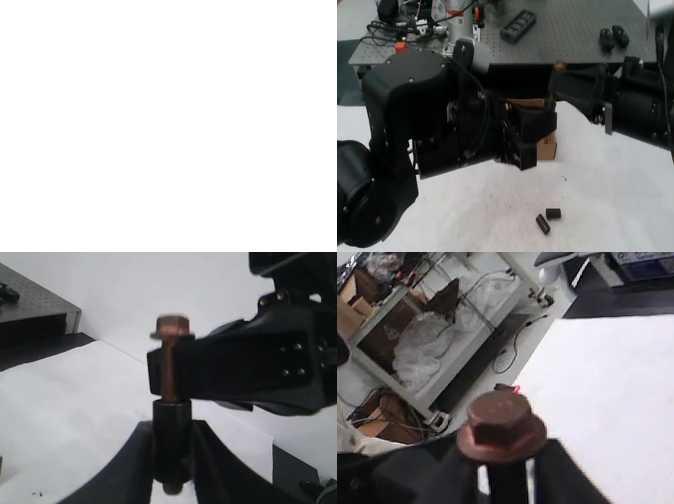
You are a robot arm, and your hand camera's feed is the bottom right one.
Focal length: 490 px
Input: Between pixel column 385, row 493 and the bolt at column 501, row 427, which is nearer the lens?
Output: bolt at column 501, row 427
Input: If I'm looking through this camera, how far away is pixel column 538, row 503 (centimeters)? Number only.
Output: 9.7
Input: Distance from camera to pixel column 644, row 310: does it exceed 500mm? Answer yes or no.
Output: Yes.
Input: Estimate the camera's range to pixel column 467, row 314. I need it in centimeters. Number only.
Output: 265.2
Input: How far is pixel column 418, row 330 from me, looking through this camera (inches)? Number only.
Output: 100.9
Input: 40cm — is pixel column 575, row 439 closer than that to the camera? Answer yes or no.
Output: No.
